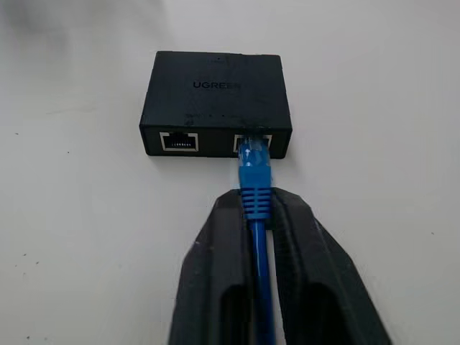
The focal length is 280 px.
the small black box width (real):
5.4 cm
camera depth of the small black box:
10.8 cm
